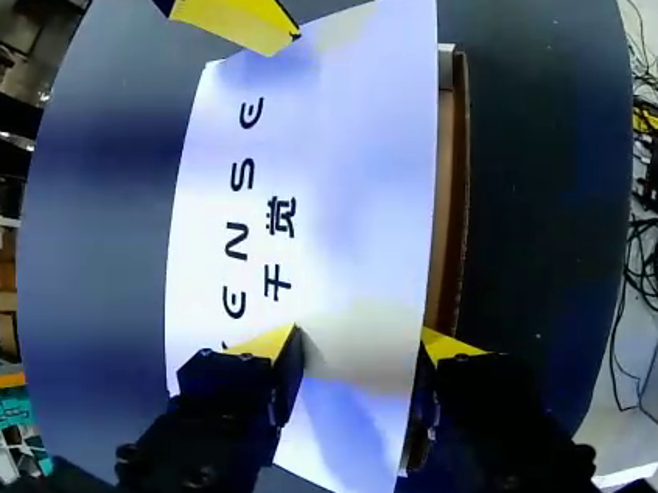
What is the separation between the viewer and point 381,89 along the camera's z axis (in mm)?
94

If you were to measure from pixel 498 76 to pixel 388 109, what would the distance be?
0.103m

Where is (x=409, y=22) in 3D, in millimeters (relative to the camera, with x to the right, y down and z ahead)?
(26, -74, 89)

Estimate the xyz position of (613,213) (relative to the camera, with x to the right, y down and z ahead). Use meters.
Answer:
(0.149, -0.012, 0.125)

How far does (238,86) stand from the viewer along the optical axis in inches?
5.17

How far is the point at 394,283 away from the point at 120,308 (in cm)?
24.6

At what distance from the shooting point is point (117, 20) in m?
0.278

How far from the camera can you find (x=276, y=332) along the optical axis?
107 millimetres

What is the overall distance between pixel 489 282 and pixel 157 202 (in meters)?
0.223

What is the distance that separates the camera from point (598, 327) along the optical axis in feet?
0.417

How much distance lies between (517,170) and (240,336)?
15.0 centimetres

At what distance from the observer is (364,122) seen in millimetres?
97

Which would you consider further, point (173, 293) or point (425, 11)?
point (173, 293)

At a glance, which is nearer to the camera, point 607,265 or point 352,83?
point 352,83

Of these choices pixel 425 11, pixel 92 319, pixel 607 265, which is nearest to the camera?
pixel 425 11

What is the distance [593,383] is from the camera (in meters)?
0.126

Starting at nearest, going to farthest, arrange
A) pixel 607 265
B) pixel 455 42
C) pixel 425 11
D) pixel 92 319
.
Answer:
pixel 425 11, pixel 607 265, pixel 455 42, pixel 92 319

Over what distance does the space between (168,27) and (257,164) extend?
24.3cm

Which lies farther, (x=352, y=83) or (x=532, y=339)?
(x=532, y=339)

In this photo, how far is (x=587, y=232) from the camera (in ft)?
0.428

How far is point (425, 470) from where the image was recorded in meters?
0.153

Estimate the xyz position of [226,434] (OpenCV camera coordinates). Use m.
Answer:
(-0.024, 0.043, 0.063)
